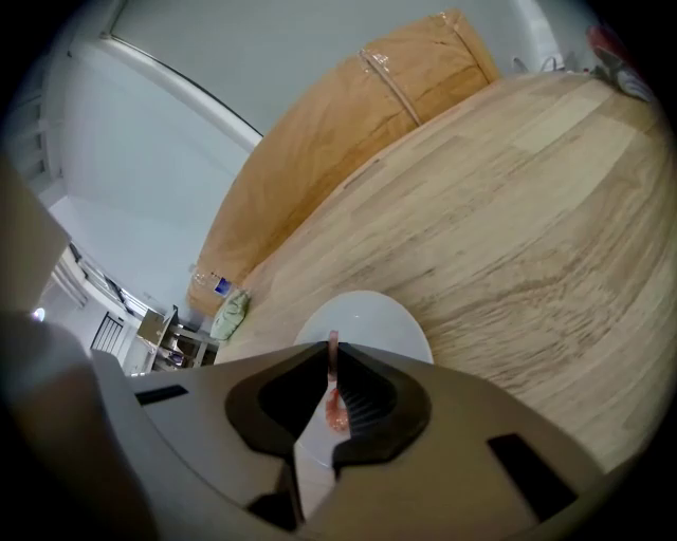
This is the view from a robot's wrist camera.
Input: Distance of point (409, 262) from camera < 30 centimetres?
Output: Yes.
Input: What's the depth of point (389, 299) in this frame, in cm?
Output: 12.8
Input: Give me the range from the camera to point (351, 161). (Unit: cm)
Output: 42.7
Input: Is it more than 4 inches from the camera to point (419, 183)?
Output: Yes.
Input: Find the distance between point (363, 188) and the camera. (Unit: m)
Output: 0.322
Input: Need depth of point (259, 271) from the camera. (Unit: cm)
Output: 60.3
